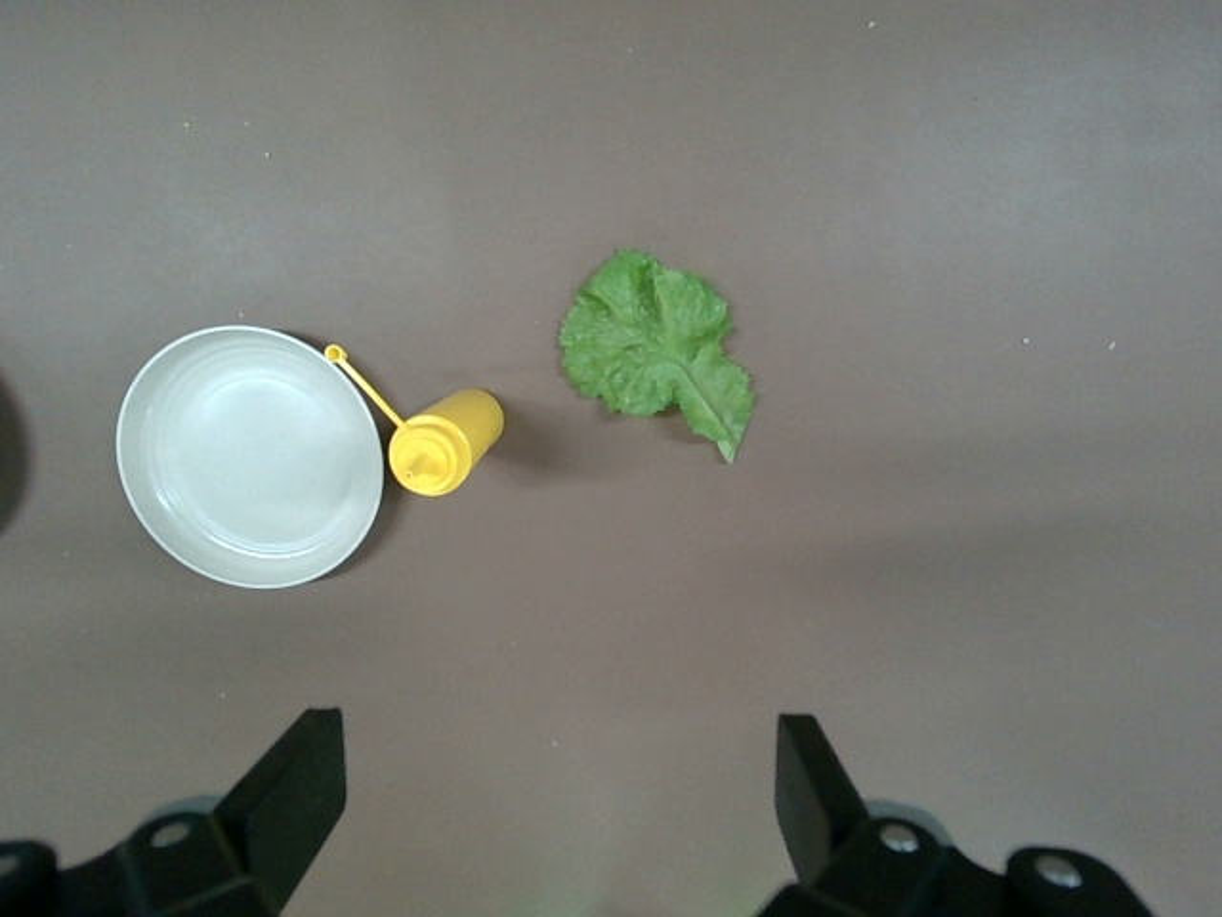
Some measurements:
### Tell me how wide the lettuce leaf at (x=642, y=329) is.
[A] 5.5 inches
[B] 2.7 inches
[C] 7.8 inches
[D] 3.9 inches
[A] 5.5 inches

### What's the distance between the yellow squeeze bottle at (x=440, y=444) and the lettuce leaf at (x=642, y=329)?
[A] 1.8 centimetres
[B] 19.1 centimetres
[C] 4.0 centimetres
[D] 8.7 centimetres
[B] 19.1 centimetres

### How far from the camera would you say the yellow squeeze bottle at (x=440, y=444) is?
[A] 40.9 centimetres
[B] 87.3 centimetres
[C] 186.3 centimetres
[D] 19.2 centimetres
[A] 40.9 centimetres

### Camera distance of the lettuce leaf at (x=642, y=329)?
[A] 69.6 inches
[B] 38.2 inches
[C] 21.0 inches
[C] 21.0 inches

